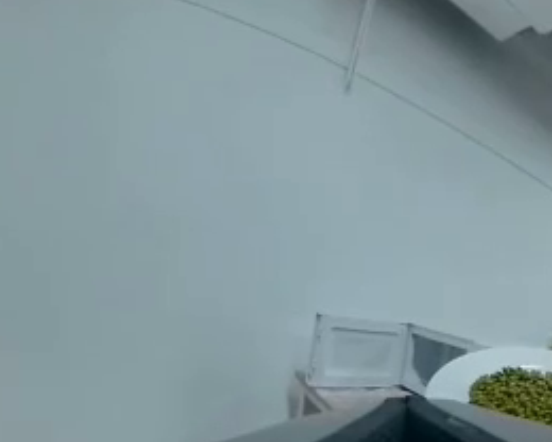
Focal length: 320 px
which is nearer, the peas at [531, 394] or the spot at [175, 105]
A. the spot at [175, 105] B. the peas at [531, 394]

B. the peas at [531, 394]

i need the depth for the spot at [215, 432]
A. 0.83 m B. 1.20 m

B. 1.20 m

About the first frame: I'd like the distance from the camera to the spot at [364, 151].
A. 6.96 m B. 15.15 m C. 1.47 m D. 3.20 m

C. 1.47 m

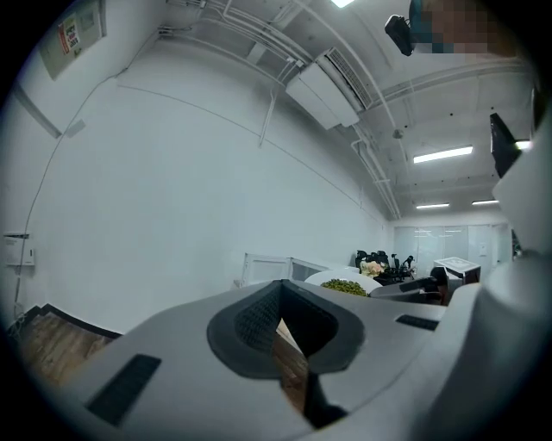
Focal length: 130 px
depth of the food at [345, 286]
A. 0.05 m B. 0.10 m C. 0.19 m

C. 0.19 m

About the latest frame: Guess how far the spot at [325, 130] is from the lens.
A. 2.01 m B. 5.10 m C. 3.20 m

A. 2.01 m

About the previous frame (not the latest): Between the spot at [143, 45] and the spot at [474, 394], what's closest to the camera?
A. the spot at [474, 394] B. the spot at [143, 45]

A. the spot at [474, 394]

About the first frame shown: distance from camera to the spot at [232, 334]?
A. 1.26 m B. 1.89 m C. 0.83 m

A. 1.26 m

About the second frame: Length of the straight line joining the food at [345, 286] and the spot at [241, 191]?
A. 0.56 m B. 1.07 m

B. 1.07 m

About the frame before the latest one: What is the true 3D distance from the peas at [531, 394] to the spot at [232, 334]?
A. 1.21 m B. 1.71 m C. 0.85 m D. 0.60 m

A. 1.21 m

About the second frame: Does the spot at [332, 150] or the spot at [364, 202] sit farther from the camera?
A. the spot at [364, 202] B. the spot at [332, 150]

A. the spot at [364, 202]

